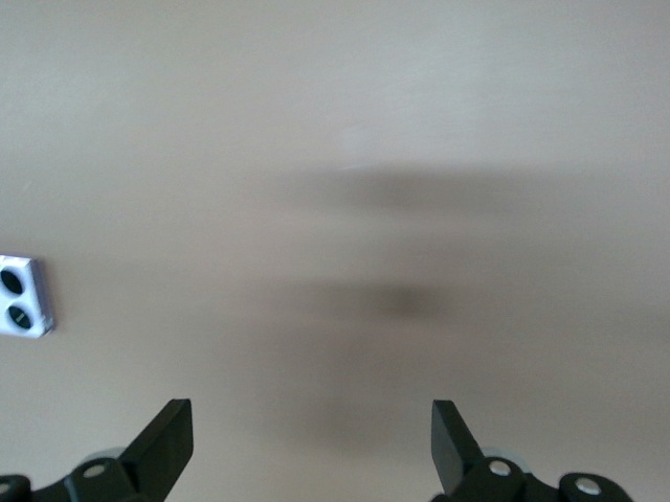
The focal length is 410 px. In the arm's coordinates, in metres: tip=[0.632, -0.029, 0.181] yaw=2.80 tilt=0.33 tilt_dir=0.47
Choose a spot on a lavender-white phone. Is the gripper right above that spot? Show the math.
Lavender-white phone: pixel (24, 295)
Where the gripper would land: (377, 258)
Gap right in the picture ≈ -0.364 m
Gap up in the picture ≈ -0.054 m
Picture right, in the arm's axes = (cos(yaw), sin(yaw)) = (cos(2.80), sin(2.80)) = (-0.942, 0.335)
Picture up, in the arm's axes = (-sin(yaw), cos(yaw)) = (-0.335, -0.942)
Move = gap right × picture right + gap up × picture up = -0.364 × (-0.942, 0.335) + (-0.054) × (-0.335, -0.942) = (0.361, -0.071) m
New position = tip + move = (0.632, -0.029) + (0.361, -0.071) = (0.993, -0.100) m
Distance to move = √(0.361² + (-0.071)²) = 0.368 m
Lined up (within 0.02 m)? 0.368 ≥ 0.02, so no
